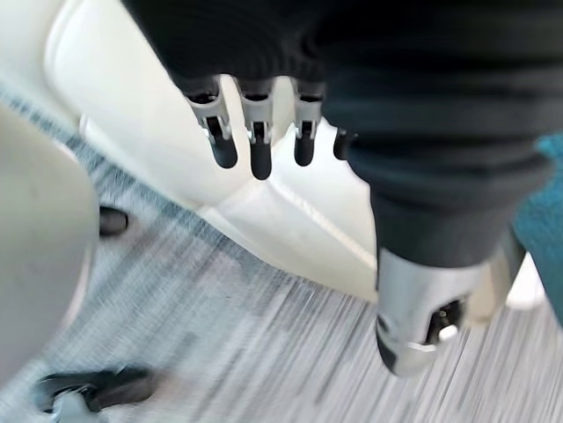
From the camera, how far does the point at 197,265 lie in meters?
0.624

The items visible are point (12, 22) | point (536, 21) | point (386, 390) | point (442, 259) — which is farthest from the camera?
point (386, 390)

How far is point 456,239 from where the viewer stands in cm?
5.7

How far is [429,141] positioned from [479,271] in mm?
34

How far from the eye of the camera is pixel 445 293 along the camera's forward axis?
65 mm

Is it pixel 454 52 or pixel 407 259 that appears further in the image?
pixel 407 259

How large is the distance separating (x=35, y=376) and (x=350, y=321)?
759mm

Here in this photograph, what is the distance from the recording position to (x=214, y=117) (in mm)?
131

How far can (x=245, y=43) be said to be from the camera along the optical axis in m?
0.061

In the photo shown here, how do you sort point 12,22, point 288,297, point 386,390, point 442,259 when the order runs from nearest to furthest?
point 442,259
point 12,22
point 288,297
point 386,390

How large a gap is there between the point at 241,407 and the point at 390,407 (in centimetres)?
56.3

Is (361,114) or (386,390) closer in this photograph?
(361,114)

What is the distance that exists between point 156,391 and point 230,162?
0.631 meters

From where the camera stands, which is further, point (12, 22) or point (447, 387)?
point (447, 387)

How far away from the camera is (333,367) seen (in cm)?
80.8

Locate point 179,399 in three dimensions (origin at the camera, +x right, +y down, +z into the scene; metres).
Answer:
(-0.246, 0.405, 0.596)

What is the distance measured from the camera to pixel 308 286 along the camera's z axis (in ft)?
2.513

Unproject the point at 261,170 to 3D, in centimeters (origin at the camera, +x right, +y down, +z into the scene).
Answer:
(-1.9, -3.4, 18.7)

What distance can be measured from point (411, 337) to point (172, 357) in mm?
655

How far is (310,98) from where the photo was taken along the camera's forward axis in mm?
129

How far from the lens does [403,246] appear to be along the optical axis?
6.4 cm

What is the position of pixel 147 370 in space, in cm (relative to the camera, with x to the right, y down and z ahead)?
(-30.3, 32.5, 57.1)

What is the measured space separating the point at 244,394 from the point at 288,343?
16.0 centimetres
